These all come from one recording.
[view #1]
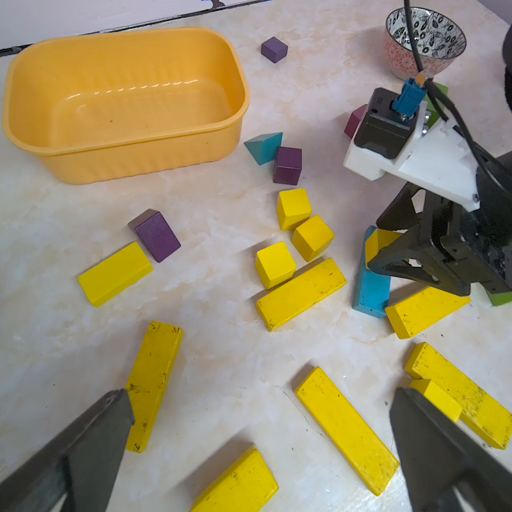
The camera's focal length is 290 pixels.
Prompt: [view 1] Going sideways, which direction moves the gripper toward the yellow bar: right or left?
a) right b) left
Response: b

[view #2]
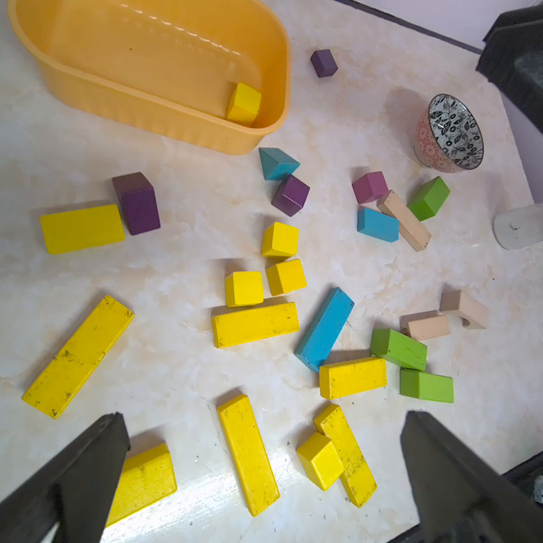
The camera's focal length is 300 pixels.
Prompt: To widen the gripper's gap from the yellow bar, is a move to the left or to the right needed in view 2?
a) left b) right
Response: a

